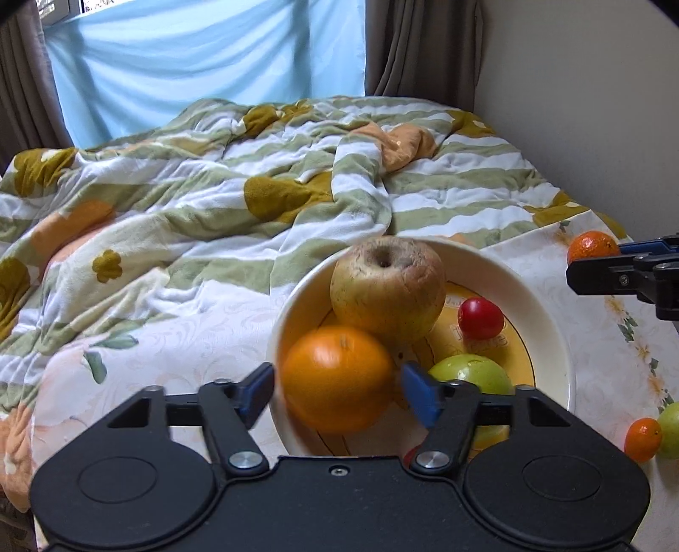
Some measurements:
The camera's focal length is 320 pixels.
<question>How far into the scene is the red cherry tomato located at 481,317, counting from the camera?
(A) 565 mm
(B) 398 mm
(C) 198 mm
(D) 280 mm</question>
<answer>C</answer>
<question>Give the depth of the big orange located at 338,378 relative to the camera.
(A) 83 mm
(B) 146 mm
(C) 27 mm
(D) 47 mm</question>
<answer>B</answer>
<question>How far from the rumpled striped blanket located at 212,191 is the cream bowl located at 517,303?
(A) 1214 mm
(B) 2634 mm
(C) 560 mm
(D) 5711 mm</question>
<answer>C</answer>
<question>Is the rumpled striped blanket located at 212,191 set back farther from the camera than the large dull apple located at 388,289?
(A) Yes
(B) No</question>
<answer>A</answer>
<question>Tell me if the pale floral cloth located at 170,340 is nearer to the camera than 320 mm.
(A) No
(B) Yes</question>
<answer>B</answer>
